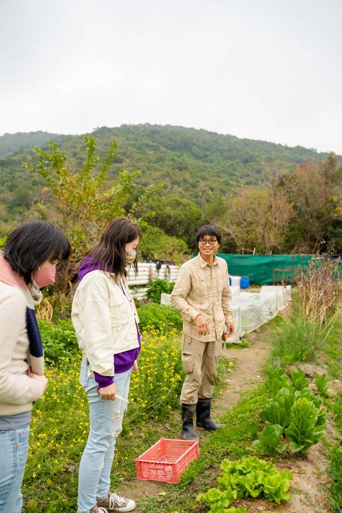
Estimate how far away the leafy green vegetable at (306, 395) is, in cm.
397.1
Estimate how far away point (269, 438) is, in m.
3.367
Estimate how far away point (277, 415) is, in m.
3.656
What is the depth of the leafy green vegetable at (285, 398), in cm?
373.6
